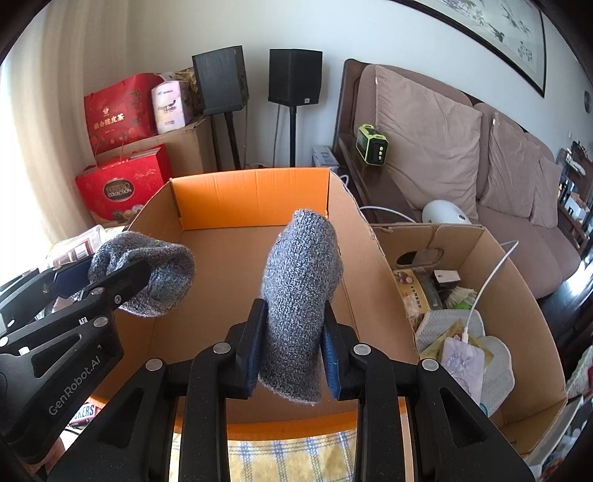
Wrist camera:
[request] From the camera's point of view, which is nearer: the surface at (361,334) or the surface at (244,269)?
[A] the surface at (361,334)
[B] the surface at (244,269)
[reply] [A]
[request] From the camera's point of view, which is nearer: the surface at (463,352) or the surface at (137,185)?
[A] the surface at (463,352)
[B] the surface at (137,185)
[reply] [A]
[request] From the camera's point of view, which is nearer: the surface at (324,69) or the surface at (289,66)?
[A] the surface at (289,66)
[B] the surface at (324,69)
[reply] [A]
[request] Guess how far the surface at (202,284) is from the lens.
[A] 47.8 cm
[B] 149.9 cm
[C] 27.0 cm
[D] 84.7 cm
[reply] [C]
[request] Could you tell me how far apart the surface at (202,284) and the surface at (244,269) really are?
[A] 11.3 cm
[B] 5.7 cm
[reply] [B]
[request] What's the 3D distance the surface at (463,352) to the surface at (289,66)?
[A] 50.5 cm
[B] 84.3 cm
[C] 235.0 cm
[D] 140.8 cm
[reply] [B]
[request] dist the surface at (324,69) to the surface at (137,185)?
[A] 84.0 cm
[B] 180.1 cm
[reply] [A]
